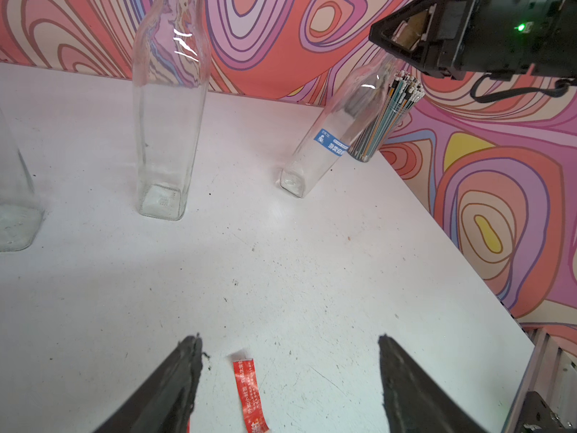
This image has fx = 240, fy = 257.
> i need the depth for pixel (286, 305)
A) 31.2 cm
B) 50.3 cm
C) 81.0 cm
A
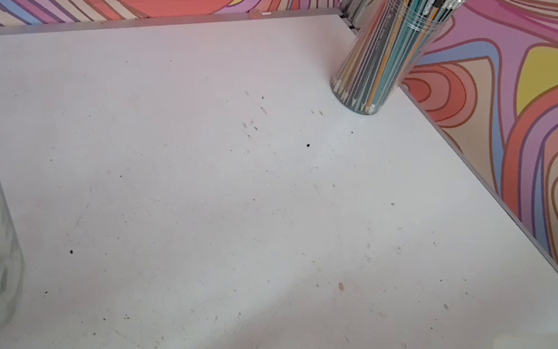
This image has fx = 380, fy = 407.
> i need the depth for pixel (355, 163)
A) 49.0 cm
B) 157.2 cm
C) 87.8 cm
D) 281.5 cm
A
